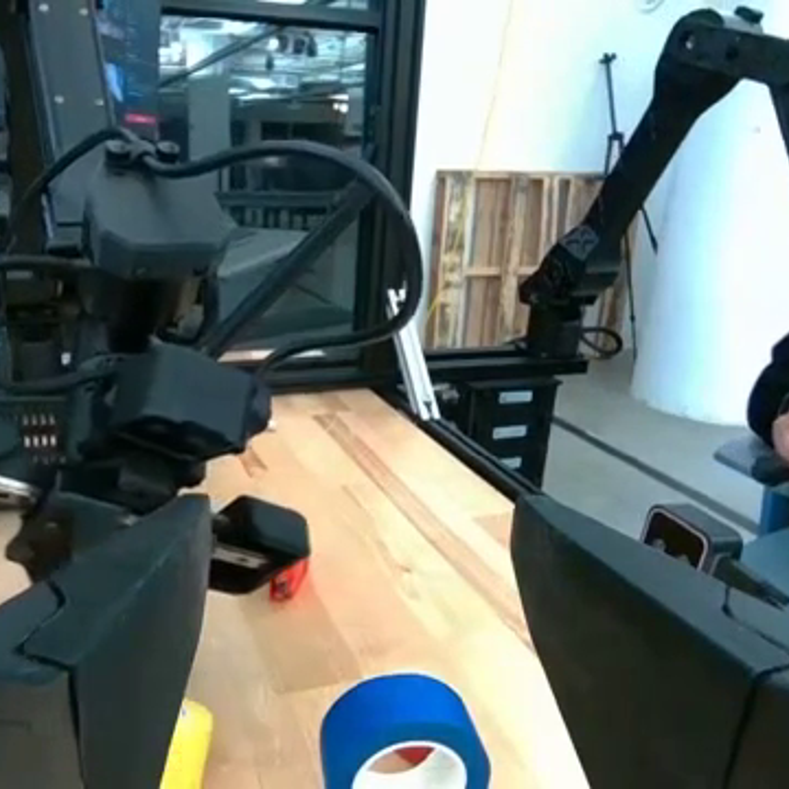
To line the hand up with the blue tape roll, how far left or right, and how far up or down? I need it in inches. 1.2 inches to the right / 5.7 inches down
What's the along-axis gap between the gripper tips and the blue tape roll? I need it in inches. 4.4 inches
